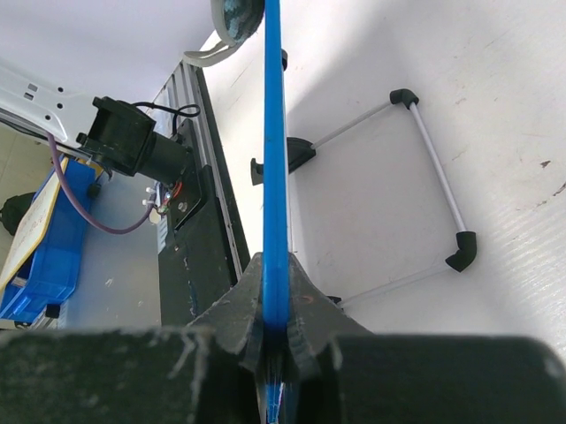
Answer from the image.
sensor-to-blue bin located at (x=45, y=256) distance: 28.2 inches
pixel (x=149, y=281) distance to camera: 20.4 inches
camera-to-pixel (x=202, y=107) distance: 23.3 inches
